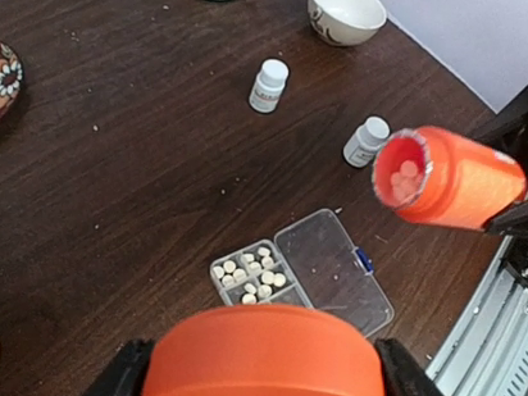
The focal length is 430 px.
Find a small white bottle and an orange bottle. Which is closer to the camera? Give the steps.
Small white bottle: at (364, 144), depth ≈ 46.5 cm
Orange bottle: at (460, 182), depth ≈ 20.8 cm
Comparison: 20.8 < 46.5
Closer: orange bottle
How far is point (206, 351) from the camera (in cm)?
6.8
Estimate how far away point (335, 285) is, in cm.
39.6
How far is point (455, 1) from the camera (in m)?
0.66
